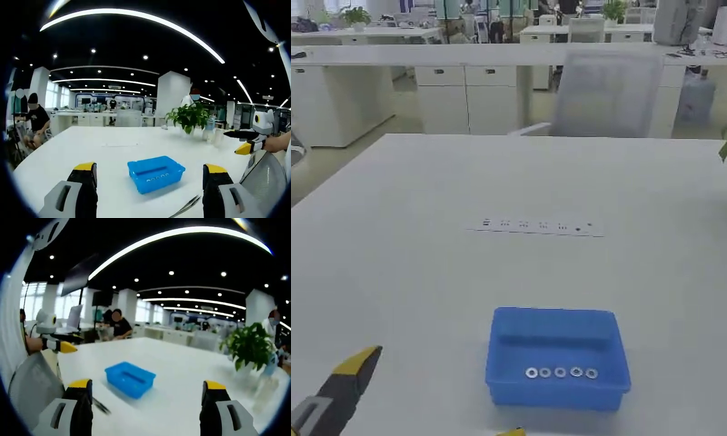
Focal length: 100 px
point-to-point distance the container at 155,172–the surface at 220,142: 55.3 cm
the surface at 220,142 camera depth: 55.8 cm
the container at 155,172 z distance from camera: 32.2 cm
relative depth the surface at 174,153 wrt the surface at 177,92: -273.1 cm
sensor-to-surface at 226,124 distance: 152.5 cm
